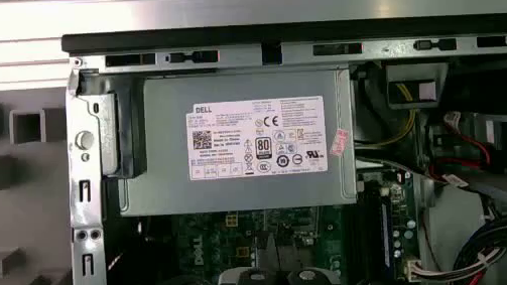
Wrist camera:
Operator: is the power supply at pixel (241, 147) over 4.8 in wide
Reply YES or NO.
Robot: NO.
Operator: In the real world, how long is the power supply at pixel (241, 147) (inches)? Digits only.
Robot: 4.5
